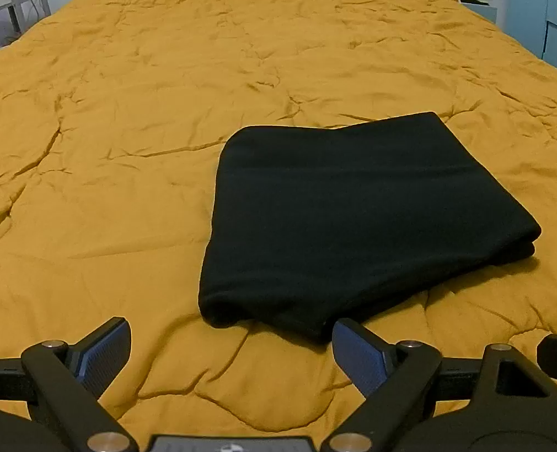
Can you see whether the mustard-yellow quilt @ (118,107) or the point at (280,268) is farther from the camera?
the mustard-yellow quilt @ (118,107)
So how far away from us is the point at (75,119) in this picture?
56.6 cm
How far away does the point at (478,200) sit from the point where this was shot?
28.1 cm
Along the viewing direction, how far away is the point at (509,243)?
24.2 cm
